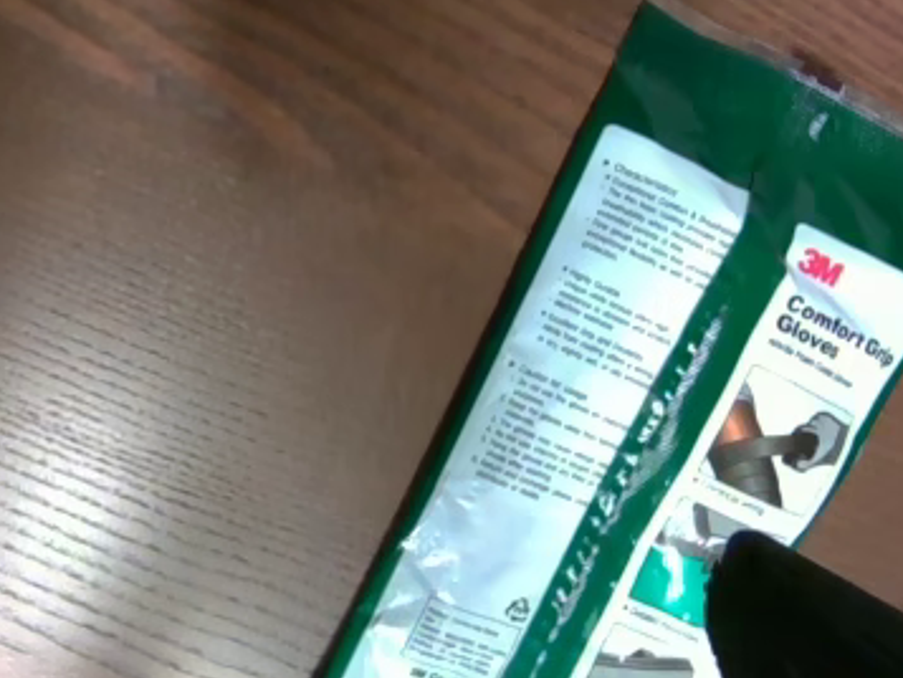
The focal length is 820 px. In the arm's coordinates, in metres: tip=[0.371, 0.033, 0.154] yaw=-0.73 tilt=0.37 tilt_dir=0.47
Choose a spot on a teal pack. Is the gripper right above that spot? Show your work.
Teal pack: at (760, 231)
Going straight down, the gripper lands at: (260, 337)
Gap right in the picture ≈ 0.155 m
Gap up in the picture ≈ 0.034 m
Picture right, in the arm's axes = (cos(yaw), sin(yaw)) = (cos(-0.73), sin(-0.73)) = (0.745, -0.667)
Picture up, in the arm's axes = (-sin(yaw), cos(yaw)) = (0.667, 0.745)
Move = gap right * picture right + gap up * picture up = 0.155 * (0.745, -0.667) + 0.034 * (0.667, 0.745) = (0.138, -0.078) m
Goal = tip + move = (0.371, 0.033) + (0.138, -0.078) = (0.509, -0.045) m
Distance to move = sqrt(0.138^2 + (-0.078)^2) = 0.159 m
Lined up (within 0.02 m)? 0.159 >= 0.02, so no
